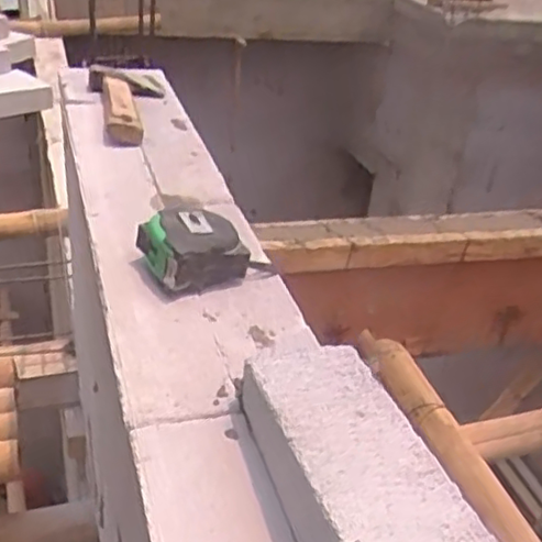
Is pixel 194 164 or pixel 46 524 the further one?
pixel 46 524

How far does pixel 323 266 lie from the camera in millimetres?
1535

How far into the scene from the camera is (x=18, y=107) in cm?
236.0

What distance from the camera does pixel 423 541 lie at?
0.318 metres

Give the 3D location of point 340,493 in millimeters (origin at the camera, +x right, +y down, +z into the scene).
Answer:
(33, 107, 342)

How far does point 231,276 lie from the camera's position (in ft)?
1.950

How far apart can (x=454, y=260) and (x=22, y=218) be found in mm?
1056

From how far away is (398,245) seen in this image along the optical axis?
1549 mm

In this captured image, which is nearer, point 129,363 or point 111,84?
point 129,363

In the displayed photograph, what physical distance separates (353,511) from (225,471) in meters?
0.108

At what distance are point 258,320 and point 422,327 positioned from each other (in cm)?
110.9

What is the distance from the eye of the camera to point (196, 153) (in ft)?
2.762

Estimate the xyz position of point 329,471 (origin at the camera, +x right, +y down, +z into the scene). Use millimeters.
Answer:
(29, 101, 358)

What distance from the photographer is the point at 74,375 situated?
4.476ft

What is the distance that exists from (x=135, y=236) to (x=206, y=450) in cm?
25.1

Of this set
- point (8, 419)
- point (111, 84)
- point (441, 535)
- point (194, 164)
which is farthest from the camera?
point (8, 419)

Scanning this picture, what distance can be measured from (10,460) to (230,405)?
0.625 metres

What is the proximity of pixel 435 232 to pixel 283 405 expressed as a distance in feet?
3.962

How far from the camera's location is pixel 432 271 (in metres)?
1.565

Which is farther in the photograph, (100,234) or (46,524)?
(46,524)

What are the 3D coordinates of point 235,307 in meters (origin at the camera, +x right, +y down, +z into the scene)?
(-0.028, 0.029, 0.569)

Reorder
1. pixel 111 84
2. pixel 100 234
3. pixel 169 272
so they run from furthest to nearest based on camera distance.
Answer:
pixel 111 84, pixel 100 234, pixel 169 272

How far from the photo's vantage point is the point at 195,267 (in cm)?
56.3
